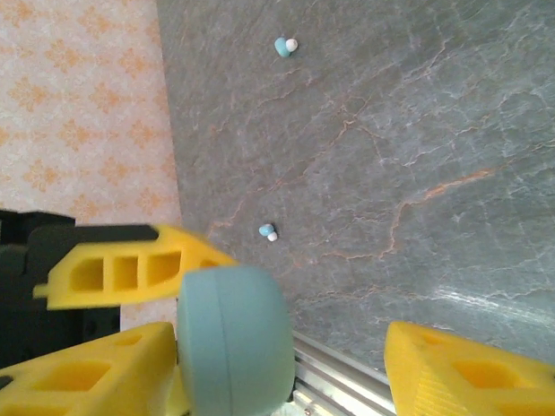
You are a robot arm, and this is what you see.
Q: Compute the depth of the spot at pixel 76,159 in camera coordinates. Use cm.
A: 66.2 cm.
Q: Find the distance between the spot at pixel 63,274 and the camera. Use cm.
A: 10.8 cm.
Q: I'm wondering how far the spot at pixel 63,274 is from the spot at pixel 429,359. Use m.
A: 0.105 m.
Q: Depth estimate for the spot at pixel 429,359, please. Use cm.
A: 7.0 cm.
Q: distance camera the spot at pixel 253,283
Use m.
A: 0.094 m.
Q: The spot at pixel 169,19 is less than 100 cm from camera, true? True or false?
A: True.
